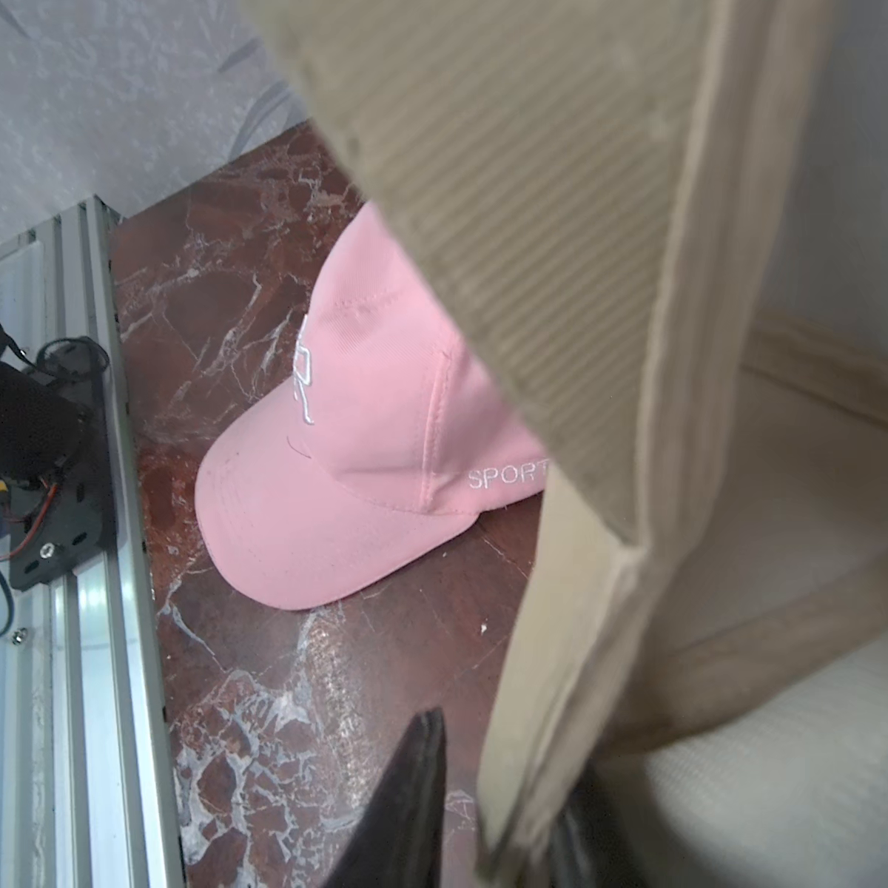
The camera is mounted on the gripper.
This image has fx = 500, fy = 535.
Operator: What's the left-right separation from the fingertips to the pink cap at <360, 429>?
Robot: 6.2 centimetres left.
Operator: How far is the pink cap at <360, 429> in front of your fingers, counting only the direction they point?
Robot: 15.3 centimetres.
